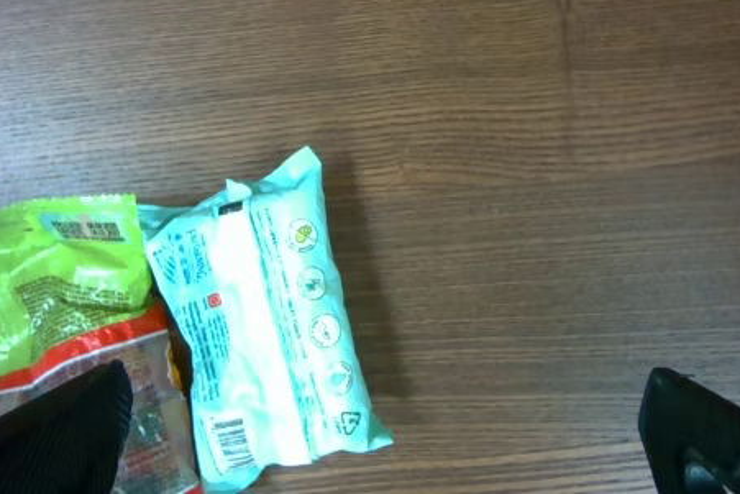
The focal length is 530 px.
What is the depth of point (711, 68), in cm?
23.2
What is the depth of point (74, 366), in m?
0.209
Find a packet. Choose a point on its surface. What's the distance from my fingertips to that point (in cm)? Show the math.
Where the fingertips would meet: at (384, 392), depth: about 9.5 cm
Packet: at (238, 253), depth: about 20.7 cm
Forward = object depth - fingertip depth = 20.7 - 9.5 = 11.2 cm
Right of the fingertips: about -5.7 cm
Down from the fingertips: about -1.3 cm
Distance = sqrt(forward^2 + right^2 + down^2) = sqrt(11.2^2 + (-5.7)^2 + (-1.3)^2) = 12.6 cm
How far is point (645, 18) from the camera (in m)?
0.233
